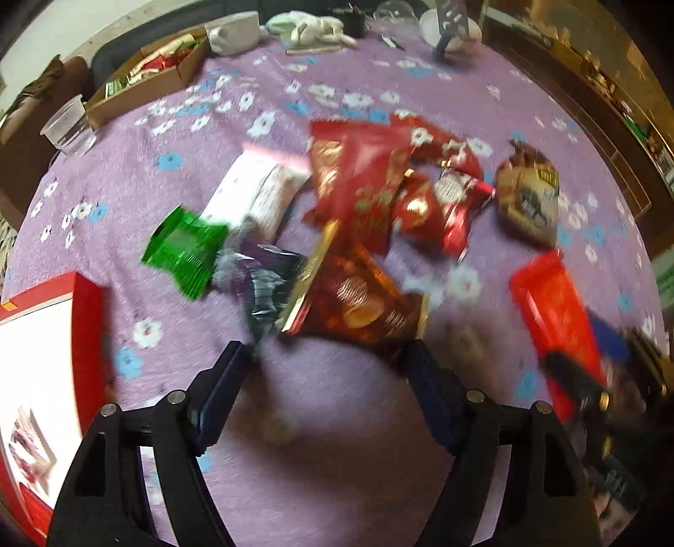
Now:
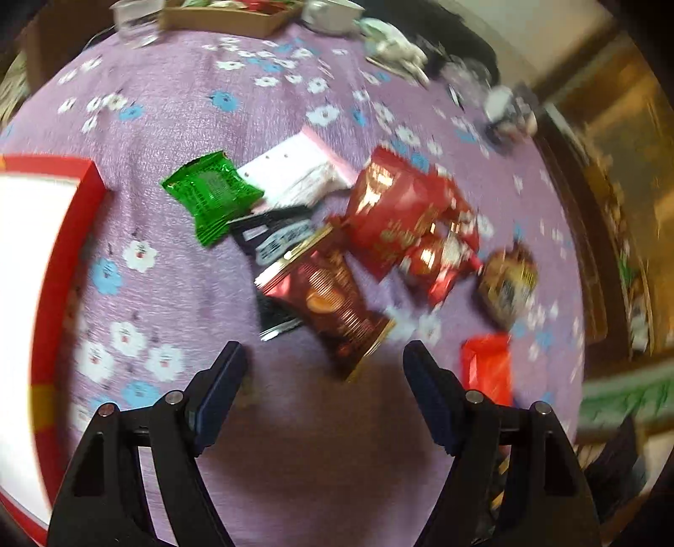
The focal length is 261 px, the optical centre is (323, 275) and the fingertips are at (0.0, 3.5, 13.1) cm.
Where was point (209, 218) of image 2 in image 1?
[189, 272]
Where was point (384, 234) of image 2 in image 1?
[359, 205]
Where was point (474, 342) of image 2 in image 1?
[520, 274]
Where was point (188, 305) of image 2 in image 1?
[201, 361]
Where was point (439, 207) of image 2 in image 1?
[405, 149]
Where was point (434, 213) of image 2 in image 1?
[402, 158]
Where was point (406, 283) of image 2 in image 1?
[412, 245]
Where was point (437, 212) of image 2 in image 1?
[405, 155]
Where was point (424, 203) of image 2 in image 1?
[385, 153]
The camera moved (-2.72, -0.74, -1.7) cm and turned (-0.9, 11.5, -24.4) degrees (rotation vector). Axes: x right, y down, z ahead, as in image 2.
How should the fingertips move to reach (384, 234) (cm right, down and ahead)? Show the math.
Same point in image 1: (359, 205)
Lens distortion: small
With the camera's turn undone = (359, 205) rotated by (0.9, -11.5, 24.4) degrees = (334, 212)
Parallax in x = 334 − 384 = -50 px
Pixels from centre = 334 − 323 = 11 px
Depth = (focal length × move right − pixels from centre × move ahead) ÷ parallax = (261 × (-2.72) − 11 × (-1.7)) ÷ (-50) = (-709.92 − (-18.7)) ÷ (-50) = -691.22 ÷ (-50) = 13.8 cm
Right of the camera = (x − centre x) × depth ÷ focal length = (384 − 323) × 13.8 ÷ 261 = 3.2 cm
Down from the camera = (y − centre y) × depth ÷ focal length = (234 − 275) × 13.8 ÷ 261 = -2.2 cm
Offset = (right, down, depth) − fingertips = (3.2, -2.2, 13.8) − (0.0, 3.5, 13.1) = (3.2, -5.7, 0.7) cm
Between the fingers? no
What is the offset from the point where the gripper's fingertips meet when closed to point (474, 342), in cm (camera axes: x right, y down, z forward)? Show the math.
Same point in image 1: (520, 274)
Lens distortion: too large to triangulate
Estimated depth ≈ 16.2 cm
Right of the camera ≈ 10.9 cm
Down from the camera ≈ 4.9 cm
Offset = (right, down, depth) − fingertips = (10.9, 4.9, 16.2) − (0.0, 3.5, 13.1) = (10.9, 1.4, 3.1) cm
Between the fingers? no
